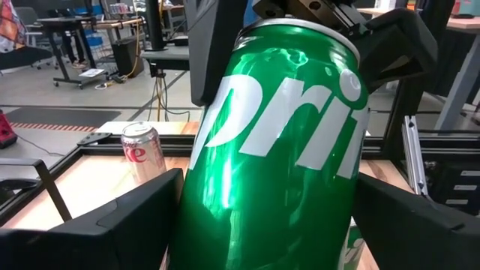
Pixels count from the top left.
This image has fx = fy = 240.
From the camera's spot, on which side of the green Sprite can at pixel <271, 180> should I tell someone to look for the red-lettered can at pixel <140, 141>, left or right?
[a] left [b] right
a

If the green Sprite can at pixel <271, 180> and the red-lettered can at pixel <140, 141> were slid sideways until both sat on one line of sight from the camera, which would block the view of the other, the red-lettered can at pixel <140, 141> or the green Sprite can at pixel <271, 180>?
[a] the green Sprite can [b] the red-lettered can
a

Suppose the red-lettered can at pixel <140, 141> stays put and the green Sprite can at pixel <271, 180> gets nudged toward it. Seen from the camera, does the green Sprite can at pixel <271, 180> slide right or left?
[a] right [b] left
b

